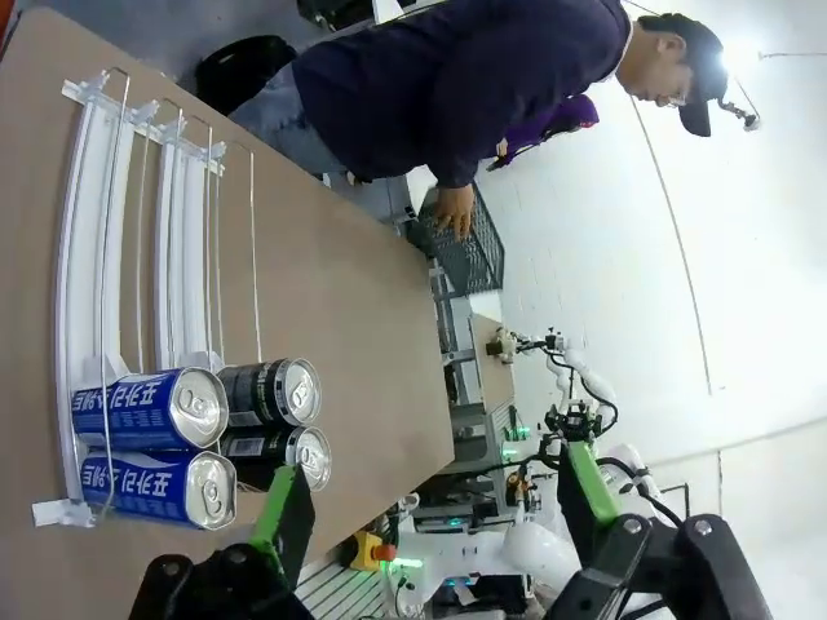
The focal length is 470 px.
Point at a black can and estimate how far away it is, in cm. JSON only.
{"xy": [272, 393], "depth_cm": 35.0}
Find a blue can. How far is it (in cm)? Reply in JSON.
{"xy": [173, 487], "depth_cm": 24.3}
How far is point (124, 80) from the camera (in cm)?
36.7
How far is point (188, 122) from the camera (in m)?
0.47
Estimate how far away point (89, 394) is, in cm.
28.5
